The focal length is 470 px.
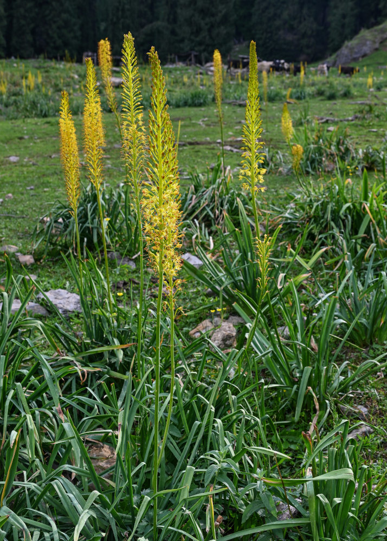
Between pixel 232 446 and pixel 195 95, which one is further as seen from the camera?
pixel 195 95

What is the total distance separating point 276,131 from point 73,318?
8095 mm

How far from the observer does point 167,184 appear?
1.45 m

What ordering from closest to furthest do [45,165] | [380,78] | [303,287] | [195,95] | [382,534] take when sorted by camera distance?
[382,534], [303,287], [45,165], [195,95], [380,78]

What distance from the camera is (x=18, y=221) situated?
5668 mm

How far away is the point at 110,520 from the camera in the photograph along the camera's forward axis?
1746 millimetres

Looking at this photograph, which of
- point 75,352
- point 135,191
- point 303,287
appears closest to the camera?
point 135,191

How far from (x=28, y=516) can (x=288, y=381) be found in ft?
4.97

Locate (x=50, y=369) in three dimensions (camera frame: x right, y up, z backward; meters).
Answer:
(-0.70, -0.48, -2.28)

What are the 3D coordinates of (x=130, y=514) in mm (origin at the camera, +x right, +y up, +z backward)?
(-250, -966, -1841)

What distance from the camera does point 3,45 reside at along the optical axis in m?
29.5

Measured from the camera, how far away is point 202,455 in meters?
1.87

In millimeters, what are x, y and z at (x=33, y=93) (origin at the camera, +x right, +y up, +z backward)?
(-4938, 5474, -14398)

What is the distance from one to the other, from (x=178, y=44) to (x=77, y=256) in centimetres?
3529

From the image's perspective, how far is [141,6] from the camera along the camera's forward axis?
123ft

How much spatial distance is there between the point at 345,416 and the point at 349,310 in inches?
35.4

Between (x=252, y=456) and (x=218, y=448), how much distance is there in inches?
8.6

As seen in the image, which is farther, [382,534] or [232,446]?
[232,446]

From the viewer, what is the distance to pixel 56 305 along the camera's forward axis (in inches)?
151

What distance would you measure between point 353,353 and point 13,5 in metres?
34.8

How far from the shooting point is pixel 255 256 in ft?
11.0

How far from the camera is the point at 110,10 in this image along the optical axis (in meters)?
33.8
